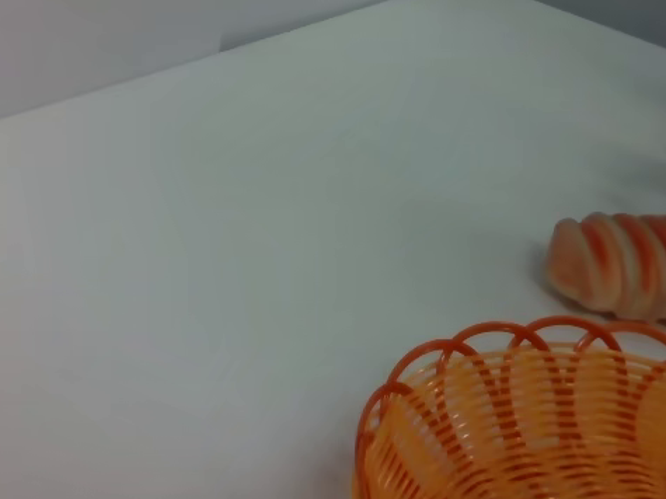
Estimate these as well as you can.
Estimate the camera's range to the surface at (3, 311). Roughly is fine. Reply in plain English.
Its depth is about 13 in.
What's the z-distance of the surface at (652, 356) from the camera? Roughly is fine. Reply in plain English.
It's roughly 16 in from the lens.
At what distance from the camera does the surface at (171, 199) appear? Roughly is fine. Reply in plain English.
17 in or so.
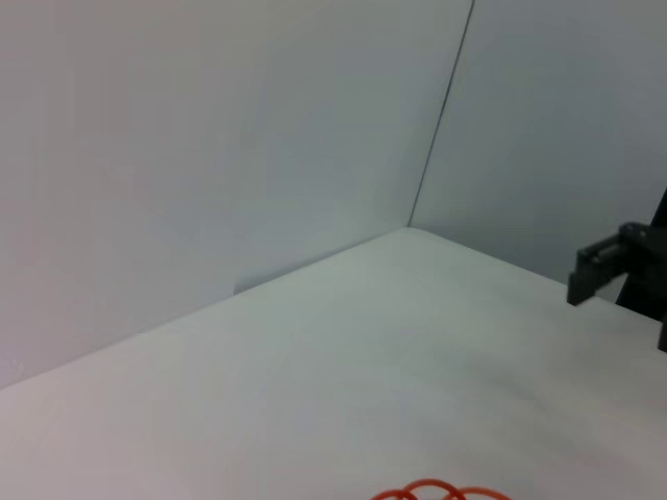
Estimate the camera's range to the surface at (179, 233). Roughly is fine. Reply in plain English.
Its depth is about 20 in.
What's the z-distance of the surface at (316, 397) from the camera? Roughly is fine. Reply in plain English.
It's roughly 19 in from the lens.
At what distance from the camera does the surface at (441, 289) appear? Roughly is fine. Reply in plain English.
29 in or so.
